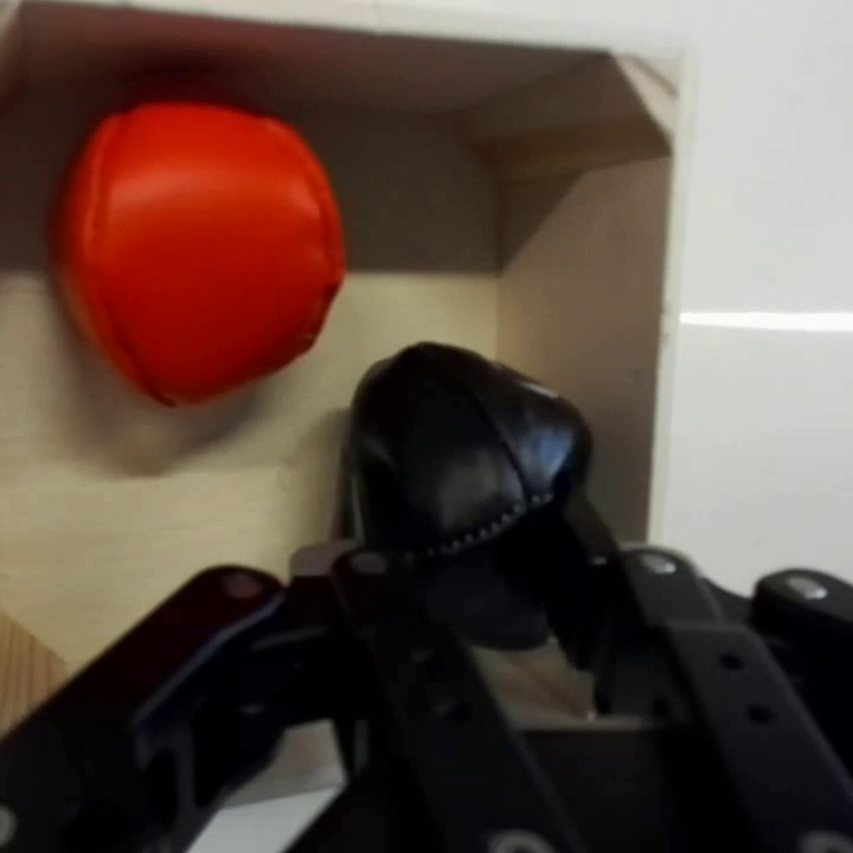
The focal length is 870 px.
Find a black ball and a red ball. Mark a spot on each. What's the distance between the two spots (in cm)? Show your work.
Black ball: pixel (461, 446), depth ≈ 15.5 cm
Red ball: pixel (201, 250), depth ≈ 14.7 cm
Gap across the image ≈ 5.6 cm
Depth gap = 15.5 - 14.7 = 0.8 cm
Distance = √(gap across the image² + depth gap²) = √(5.6² + 0.8²) = 5.7 cm
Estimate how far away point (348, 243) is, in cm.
20.0
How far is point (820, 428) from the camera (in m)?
0.26
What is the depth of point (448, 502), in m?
0.15
